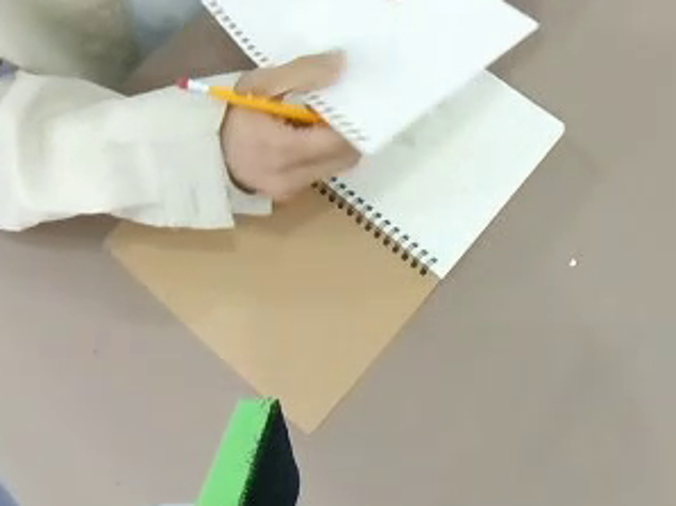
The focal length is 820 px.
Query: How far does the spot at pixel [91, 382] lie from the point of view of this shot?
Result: 0.579 m
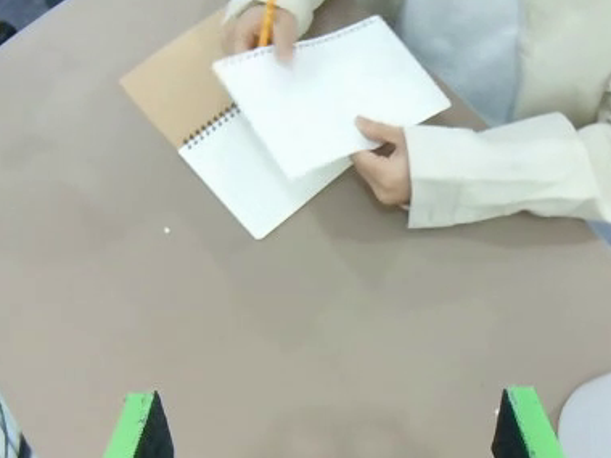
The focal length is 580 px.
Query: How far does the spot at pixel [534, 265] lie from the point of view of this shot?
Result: 0.553 m
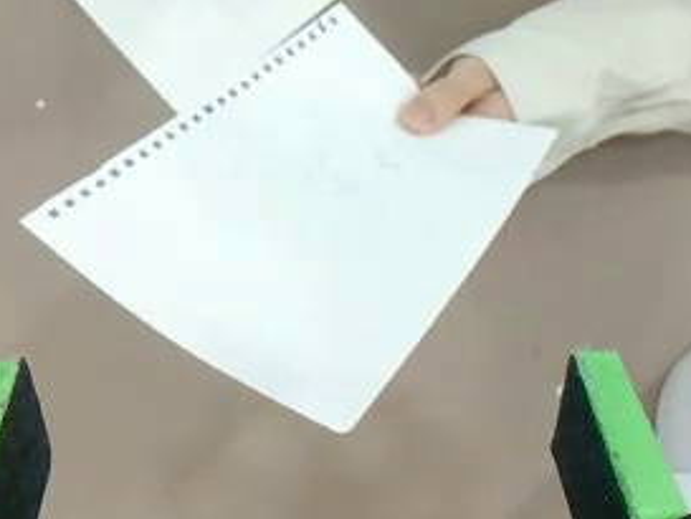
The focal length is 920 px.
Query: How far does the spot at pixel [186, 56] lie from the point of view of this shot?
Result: 0.579 m
